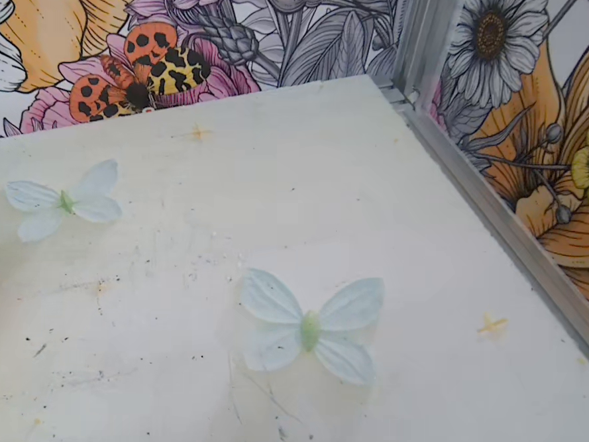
From the camera's viewpoint, the farther of the spot at [160, 71] and the spot at [456, 289] is the spot at [160, 71].
The nearer to the camera, of the spot at [432, 26] and the spot at [236, 260], is the spot at [236, 260].
From the look of it, the spot at [358, 156] is 44.6 centimetres from the camera.
Comparing the spot at [523, 303] and the spot at [444, 50], the smaller distance from the camera belongs to the spot at [523, 303].
The straight-line distance between the spot at [236, 260] and the spot at [160, 71] is 24.4 centimetres.
